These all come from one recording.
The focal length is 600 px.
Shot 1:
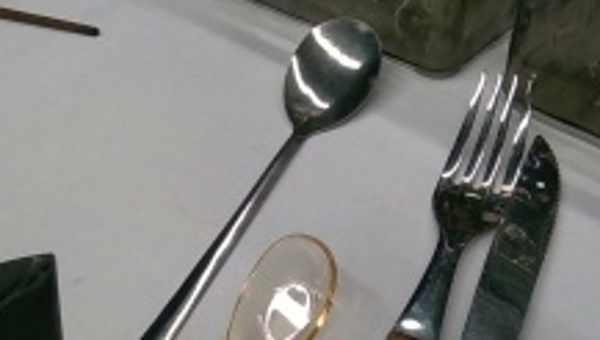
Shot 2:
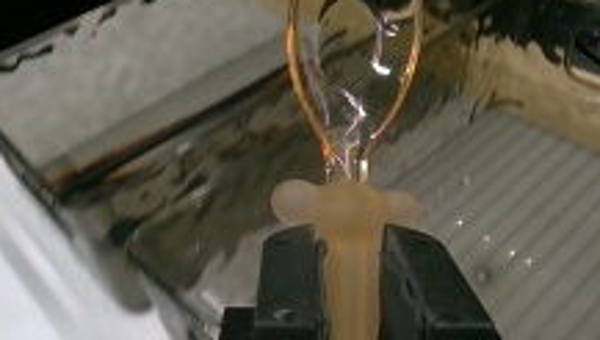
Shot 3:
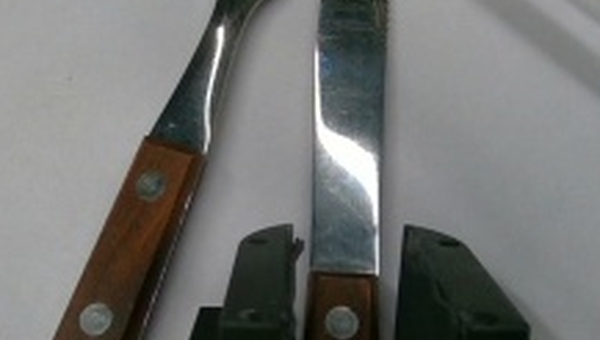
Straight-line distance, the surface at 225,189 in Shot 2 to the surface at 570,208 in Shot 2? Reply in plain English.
It comes to 18.0 centimetres.
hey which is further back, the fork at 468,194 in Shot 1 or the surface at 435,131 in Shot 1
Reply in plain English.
My answer is the surface at 435,131 in Shot 1.
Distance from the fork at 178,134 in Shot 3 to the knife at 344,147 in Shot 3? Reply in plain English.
About 3.6 centimetres apart.
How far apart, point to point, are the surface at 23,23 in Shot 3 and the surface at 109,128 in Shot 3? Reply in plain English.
They're about 3.5 centimetres apart.
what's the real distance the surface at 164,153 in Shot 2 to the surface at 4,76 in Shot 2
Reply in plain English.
They're about 10.1 centimetres apart.
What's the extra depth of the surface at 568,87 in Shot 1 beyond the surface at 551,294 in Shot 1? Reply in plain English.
The gap is 3.8 centimetres.
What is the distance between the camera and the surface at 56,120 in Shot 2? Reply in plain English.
About 38.0 centimetres from the camera.
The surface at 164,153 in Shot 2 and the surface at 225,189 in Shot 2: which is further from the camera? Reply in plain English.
The surface at 164,153 in Shot 2 lies farther out.
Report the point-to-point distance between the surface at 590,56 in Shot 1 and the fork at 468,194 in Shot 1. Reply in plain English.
Around 5.7 centimetres, point to point.
